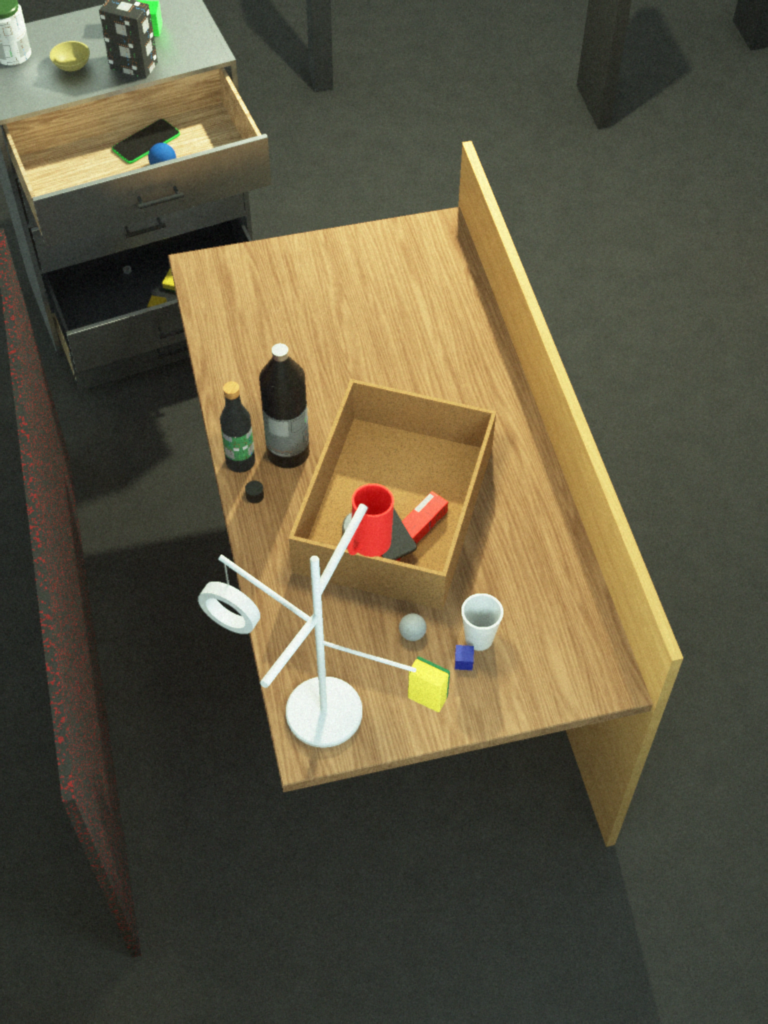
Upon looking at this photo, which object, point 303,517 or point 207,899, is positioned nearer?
point 303,517

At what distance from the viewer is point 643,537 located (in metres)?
3.574

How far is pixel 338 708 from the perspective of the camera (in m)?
2.549

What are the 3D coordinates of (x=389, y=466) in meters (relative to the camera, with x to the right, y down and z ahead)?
(0.011, -0.092, 2.872)

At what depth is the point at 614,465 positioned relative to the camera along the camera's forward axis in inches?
145.78

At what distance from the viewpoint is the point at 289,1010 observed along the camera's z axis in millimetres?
2905

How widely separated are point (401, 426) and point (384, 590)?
40.0 cm

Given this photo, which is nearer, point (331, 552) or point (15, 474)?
point (331, 552)

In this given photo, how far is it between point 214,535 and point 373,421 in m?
0.796

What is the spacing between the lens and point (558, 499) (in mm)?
2831

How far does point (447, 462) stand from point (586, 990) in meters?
1.125

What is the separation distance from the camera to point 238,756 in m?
3.227

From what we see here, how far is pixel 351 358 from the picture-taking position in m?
3.039

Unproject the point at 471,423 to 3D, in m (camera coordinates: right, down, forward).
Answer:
(0.175, -0.177, 2.845)

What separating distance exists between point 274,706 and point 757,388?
6.218 ft

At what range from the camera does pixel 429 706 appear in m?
2.328

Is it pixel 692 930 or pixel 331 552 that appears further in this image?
pixel 692 930
